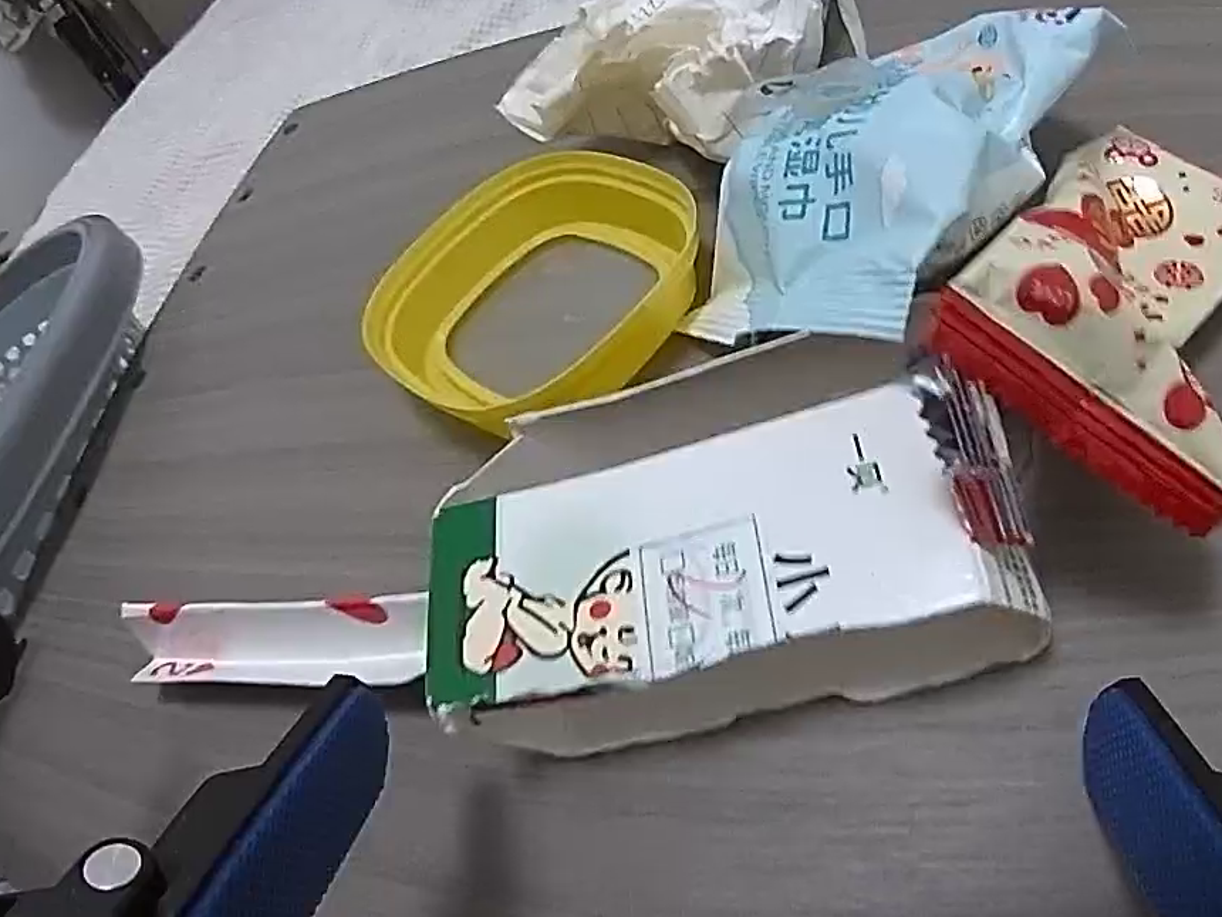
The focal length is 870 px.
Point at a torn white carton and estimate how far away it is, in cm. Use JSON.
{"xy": [748, 532], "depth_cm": 11.9}
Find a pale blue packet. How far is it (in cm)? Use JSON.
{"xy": [858, 192], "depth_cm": 13.7}
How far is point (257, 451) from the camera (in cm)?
19.9
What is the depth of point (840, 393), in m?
0.13
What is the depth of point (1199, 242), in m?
0.15
